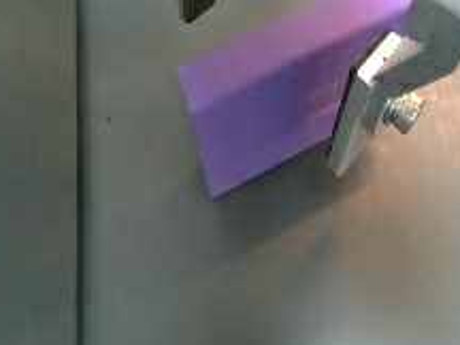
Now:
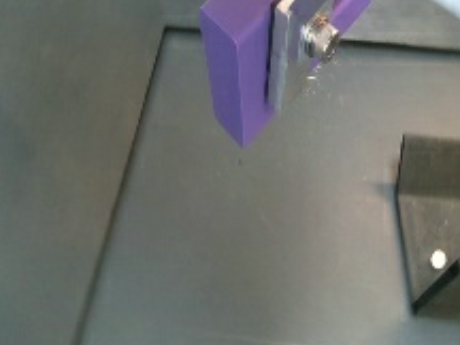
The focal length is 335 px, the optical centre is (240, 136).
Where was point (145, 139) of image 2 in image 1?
[97, 144]
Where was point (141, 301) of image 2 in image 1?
out of view
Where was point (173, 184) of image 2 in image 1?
[172, 189]
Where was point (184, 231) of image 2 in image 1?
[222, 256]
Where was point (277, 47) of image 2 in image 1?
moved
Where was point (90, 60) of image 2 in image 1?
out of view
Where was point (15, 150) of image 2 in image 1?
out of view
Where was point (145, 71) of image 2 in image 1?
[64, 42]
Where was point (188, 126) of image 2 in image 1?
[163, 91]
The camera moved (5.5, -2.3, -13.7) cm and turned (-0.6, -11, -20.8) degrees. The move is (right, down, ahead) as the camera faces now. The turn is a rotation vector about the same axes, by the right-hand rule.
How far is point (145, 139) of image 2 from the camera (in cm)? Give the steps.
Match in image 1: (97, 144)
Lens distortion: small
Corrected for the turn = (97, 144) rotated by (0.6, 11, 20.8) degrees = (173, 103)
Parallax in y = 103 - 139 = -36 px
Pixels from centre = 103 - 136 = -33 px
Depth = (focal length * move down - pixels from centre * move ahead) / parallax = (335 * (-2.3) - (-33) * (-13.7)) / (-36) = (-770.5 - 452.1) / (-36) = -1222.6 / (-36) = 34.0 cm
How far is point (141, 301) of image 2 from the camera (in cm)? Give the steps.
Match in image 1: out of view, so can't triangulate
Depth ≈ 26.2 cm
